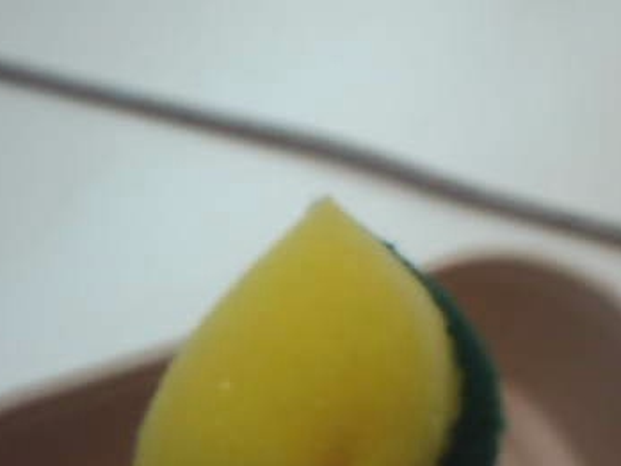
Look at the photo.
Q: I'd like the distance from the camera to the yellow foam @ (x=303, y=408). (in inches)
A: 3.8 inches
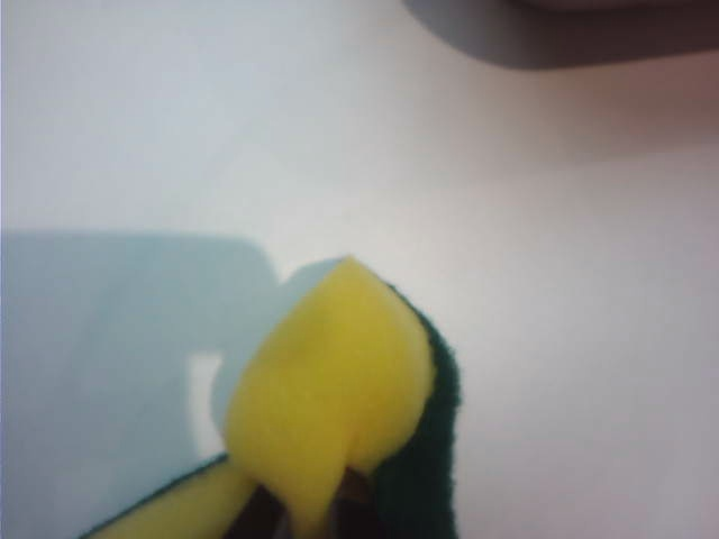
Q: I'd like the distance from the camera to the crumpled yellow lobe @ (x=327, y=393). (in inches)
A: 3.7 inches
